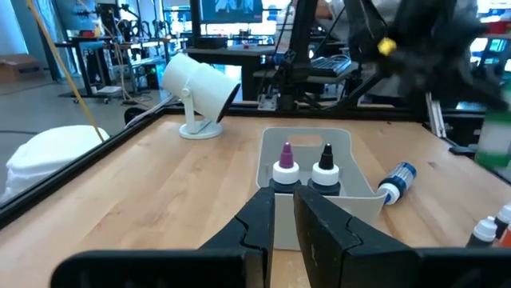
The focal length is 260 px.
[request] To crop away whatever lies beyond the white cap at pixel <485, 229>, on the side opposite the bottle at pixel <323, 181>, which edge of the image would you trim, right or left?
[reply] right
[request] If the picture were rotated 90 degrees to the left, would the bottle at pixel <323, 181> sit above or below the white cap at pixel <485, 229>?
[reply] below
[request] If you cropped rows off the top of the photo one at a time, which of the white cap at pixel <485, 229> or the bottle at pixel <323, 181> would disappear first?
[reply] the bottle
